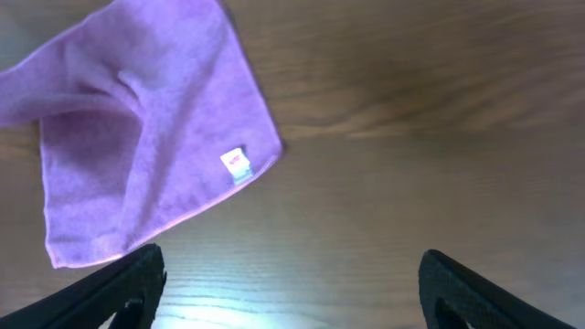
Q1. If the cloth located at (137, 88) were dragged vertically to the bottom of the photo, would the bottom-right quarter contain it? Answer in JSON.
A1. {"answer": "no"}

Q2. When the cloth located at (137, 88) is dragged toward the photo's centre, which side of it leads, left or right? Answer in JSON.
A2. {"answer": "right"}

